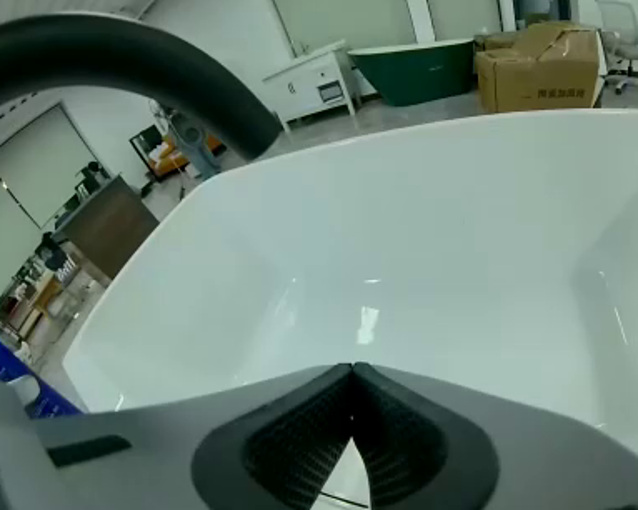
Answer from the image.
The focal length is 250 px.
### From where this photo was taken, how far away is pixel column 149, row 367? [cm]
61.5

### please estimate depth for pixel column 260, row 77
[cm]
308.2

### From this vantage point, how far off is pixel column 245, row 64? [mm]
2993

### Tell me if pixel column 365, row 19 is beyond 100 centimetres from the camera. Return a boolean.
true

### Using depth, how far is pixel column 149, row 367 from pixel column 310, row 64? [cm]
289.8

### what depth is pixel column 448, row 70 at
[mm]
1816

